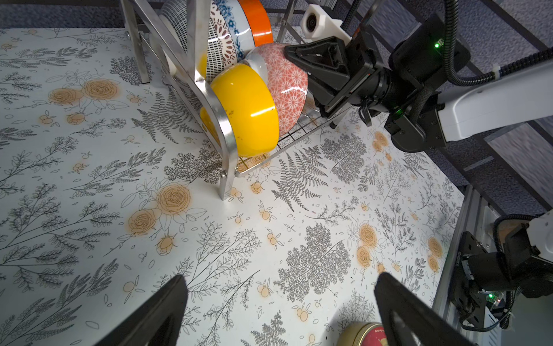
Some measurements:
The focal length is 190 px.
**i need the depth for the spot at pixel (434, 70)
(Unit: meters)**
0.241

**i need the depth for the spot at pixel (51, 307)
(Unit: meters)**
0.177

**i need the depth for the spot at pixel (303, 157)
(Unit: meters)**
0.387

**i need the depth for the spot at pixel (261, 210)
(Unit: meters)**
0.301

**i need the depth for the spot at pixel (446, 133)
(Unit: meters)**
0.265

